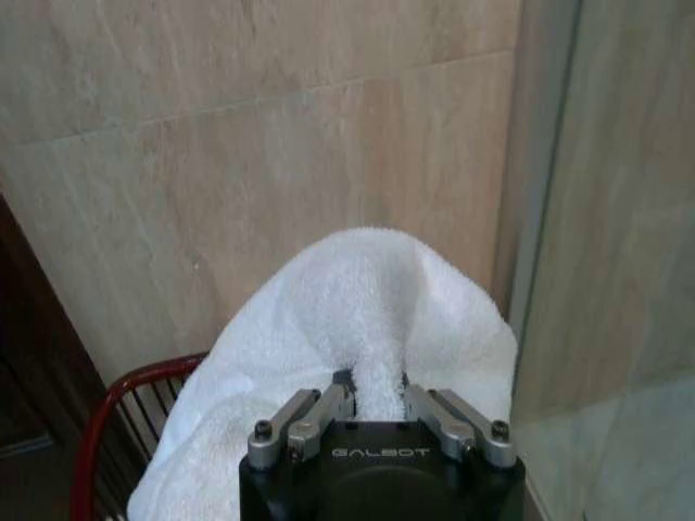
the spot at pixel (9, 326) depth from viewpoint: 35.9cm
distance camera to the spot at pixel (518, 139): 35.5cm
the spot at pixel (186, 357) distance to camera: 42.5cm
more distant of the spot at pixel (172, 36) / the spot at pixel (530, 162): the spot at pixel (530, 162)
